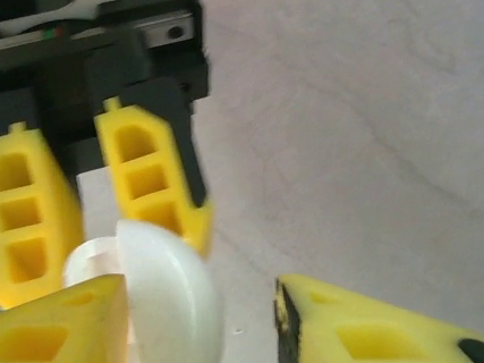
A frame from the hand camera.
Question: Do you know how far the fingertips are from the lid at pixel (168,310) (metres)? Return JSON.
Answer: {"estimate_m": 0.007}

